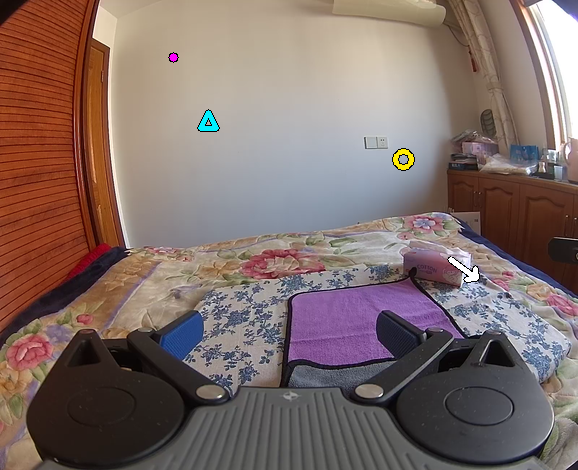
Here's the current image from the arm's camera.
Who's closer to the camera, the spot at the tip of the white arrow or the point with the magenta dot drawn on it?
spot at the tip of the white arrow
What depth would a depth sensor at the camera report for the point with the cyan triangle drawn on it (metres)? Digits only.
1.56
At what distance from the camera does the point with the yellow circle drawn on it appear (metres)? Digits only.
1.68
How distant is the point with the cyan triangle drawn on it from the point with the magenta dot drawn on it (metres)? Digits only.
0.60
